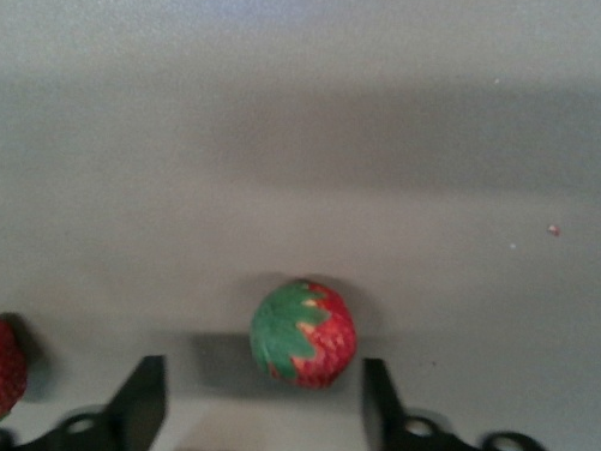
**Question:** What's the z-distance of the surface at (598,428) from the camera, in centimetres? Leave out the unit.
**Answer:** 16.7

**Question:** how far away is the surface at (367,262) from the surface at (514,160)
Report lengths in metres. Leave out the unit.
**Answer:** 0.054

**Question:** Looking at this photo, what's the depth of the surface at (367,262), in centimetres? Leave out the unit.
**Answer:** 15.2

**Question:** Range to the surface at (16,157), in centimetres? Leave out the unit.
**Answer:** 14.9

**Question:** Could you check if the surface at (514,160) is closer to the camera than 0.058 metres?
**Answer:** No

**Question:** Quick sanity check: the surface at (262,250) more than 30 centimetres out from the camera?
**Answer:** No

